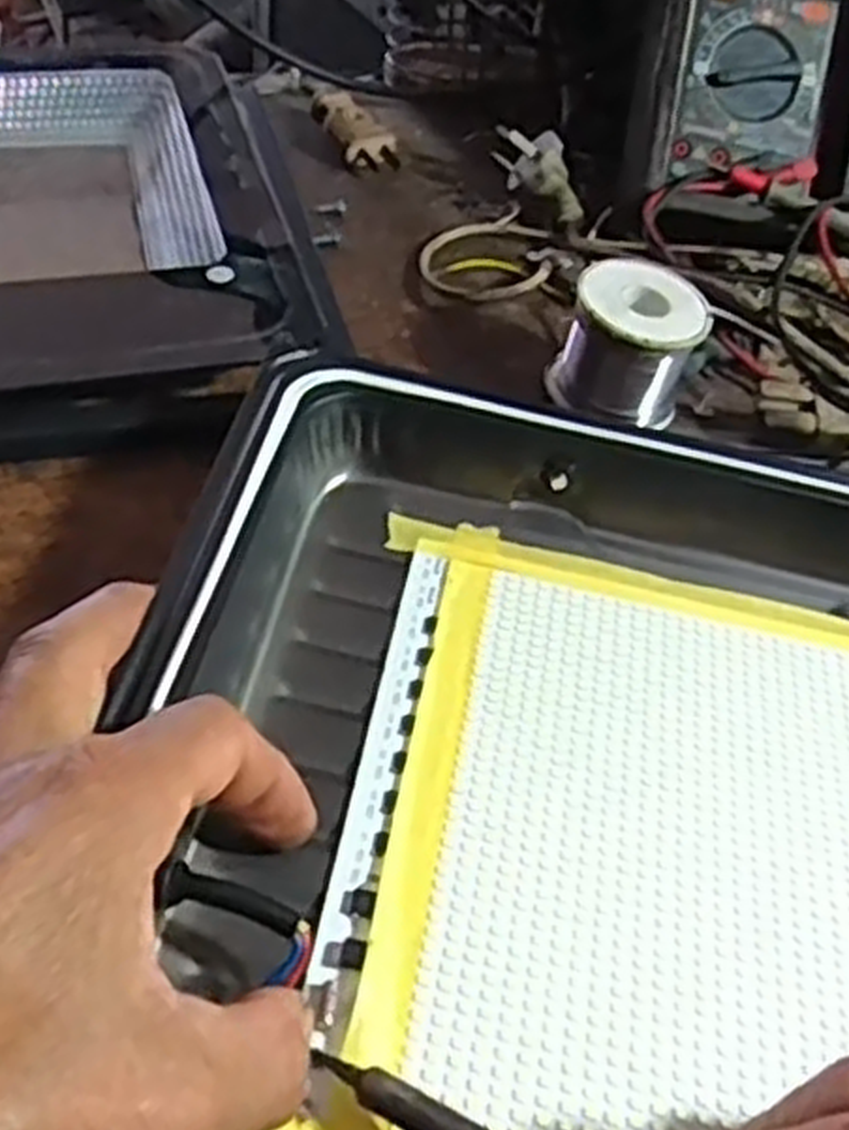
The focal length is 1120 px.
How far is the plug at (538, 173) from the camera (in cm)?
54.9
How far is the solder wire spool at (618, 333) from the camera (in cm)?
43.5
